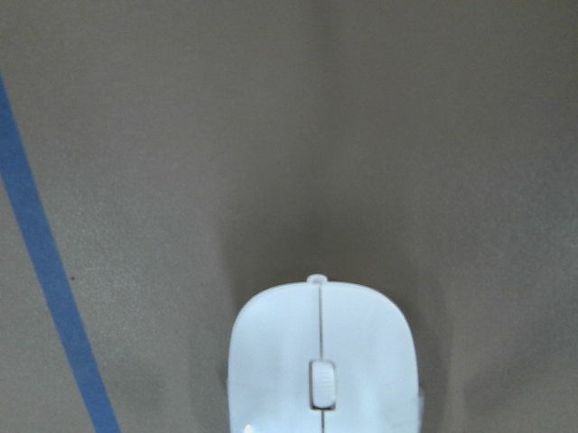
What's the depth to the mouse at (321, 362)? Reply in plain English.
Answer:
Roughly 13.0 cm.
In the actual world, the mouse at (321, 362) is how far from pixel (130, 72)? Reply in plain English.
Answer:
It's about 10.4 cm.
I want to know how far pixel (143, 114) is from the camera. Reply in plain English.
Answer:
The depth is 12.5 cm.
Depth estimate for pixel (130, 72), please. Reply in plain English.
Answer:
Approximately 12.1 cm.
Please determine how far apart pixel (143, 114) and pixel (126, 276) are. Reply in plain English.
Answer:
The distance is about 5.7 cm.
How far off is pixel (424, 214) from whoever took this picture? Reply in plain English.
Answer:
Estimated at 13.3 cm.
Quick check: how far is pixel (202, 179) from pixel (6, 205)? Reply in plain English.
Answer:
About 6.7 cm apart.
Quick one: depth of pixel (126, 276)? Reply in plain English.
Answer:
The camera is 14.6 cm from pixel (126, 276).
